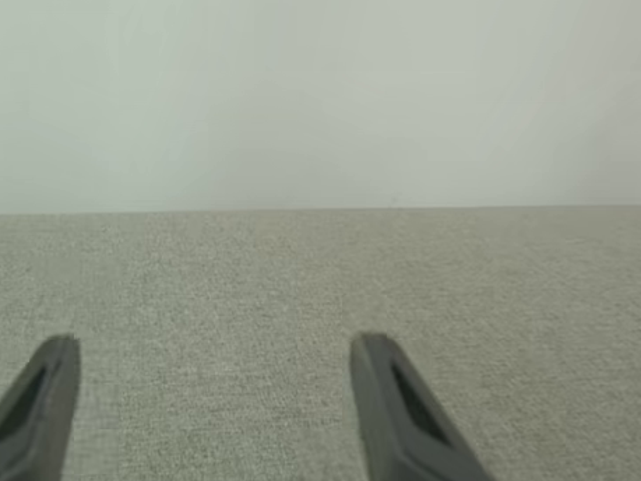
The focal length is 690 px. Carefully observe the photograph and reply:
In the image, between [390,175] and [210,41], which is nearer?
[210,41]

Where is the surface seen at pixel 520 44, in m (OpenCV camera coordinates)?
(0.151, -0.150, 0.569)

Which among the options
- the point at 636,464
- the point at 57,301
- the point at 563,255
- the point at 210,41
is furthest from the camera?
the point at 210,41

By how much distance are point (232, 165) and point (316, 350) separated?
30.1 centimetres

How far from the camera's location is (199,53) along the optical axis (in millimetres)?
494

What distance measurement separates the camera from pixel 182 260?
316mm

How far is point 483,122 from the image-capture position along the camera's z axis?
588mm

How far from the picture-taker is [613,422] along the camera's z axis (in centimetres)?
25.0

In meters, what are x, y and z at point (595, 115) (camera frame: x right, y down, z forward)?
(0.225, -0.102, 0.617)

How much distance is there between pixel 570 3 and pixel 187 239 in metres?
0.386

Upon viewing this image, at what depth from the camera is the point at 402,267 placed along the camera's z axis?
0.338 m

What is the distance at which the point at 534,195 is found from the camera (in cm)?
63.3

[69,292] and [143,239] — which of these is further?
[143,239]

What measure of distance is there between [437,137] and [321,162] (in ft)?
0.320

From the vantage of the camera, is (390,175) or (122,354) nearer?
(122,354)

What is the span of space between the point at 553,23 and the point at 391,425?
54.6cm

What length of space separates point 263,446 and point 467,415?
7.3 centimetres

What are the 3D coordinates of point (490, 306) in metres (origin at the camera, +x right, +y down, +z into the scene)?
(0.072, 0.029, 0.310)

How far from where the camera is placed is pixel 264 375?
24.3 centimetres

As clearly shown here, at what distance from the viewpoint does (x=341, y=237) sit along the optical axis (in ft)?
1.197

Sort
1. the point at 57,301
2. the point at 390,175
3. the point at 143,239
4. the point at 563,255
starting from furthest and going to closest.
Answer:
1. the point at 390,175
2. the point at 563,255
3. the point at 143,239
4. the point at 57,301

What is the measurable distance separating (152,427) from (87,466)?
2.5cm

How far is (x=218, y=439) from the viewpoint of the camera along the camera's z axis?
21.1 cm
